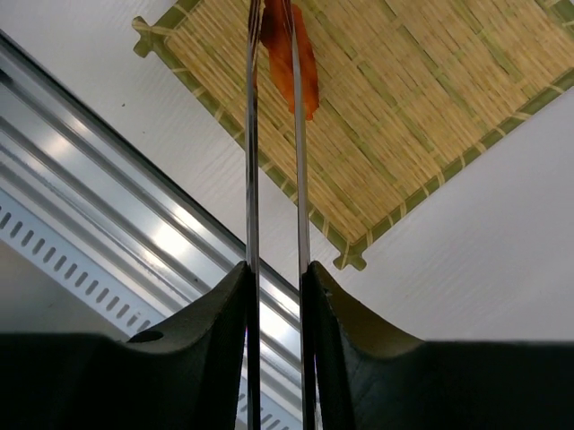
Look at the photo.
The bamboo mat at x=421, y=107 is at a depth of 242 mm.
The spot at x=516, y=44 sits 223 mm from the camera.
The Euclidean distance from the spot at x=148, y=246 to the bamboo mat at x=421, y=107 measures 235 mm.
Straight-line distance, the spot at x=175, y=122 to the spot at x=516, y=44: 236 mm.
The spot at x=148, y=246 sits 288 mm from the camera.
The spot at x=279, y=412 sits 325 mm from the camera.
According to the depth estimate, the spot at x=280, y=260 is 285 mm from the camera.
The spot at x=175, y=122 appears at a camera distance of 259 mm.
